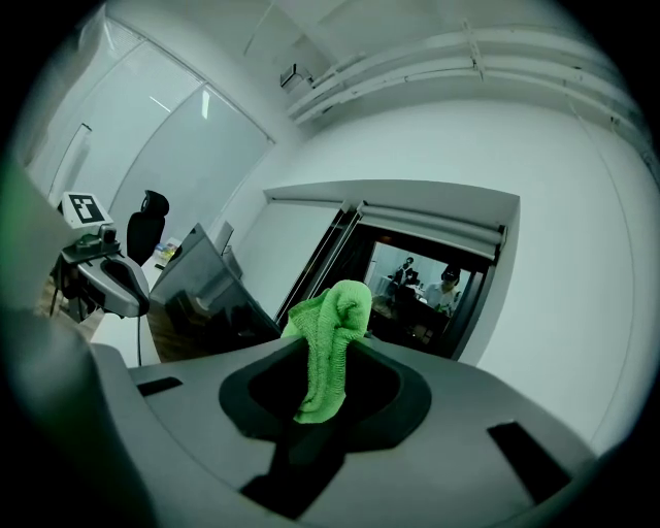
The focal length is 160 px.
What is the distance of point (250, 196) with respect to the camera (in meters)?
1.723

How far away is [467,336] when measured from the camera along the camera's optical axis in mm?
409

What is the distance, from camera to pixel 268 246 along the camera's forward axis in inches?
52.81

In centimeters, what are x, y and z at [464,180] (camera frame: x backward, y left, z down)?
(-41.4, -47.4, -27.5)

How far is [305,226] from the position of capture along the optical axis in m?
1.142

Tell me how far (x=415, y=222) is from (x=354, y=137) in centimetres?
92.9

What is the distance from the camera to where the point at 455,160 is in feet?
1.534

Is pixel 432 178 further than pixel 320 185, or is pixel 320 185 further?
pixel 320 185

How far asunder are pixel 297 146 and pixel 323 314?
2.411 meters

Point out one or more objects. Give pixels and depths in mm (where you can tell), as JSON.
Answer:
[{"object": "monitor", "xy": [200, 294]}, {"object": "cloth", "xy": [330, 345], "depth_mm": 93}]

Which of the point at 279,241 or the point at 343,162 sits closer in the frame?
the point at 343,162

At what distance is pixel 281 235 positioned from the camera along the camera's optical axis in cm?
129.9

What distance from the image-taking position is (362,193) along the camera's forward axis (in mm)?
833

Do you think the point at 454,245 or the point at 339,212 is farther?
the point at 339,212

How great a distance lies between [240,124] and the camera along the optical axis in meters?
1.350

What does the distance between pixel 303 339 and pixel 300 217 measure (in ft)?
4.062

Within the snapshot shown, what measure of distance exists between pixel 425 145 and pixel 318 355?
0.926 metres

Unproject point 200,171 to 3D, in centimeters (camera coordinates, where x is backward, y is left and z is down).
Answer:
(-129.5, 143.3, -96.7)
